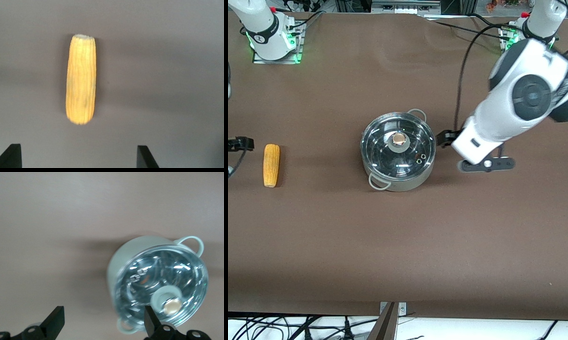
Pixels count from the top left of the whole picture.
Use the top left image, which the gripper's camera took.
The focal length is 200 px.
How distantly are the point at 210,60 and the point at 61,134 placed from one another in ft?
1.032

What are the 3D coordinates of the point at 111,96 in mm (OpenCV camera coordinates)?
(-1, 23, 375)

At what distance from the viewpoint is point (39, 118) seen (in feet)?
1.260

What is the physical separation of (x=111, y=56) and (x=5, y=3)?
19.2 centimetres

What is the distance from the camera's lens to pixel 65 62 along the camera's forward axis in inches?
13.44

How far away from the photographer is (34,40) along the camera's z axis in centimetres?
32.1

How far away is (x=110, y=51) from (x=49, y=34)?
4.25 inches

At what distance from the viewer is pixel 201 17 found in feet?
1.075

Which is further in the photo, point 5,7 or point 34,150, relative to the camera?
point 34,150

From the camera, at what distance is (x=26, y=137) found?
0.400 meters

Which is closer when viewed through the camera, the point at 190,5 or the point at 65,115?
the point at 190,5

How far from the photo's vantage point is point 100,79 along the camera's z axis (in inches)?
14.13

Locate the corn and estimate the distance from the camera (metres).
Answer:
(81, 79), 0.310 metres

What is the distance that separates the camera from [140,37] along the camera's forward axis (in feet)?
1.094

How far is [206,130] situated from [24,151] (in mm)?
386

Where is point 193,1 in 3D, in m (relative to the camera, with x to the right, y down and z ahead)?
(0.128, -0.130, 0.317)

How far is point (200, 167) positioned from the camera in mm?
463

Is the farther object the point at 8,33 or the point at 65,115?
the point at 65,115
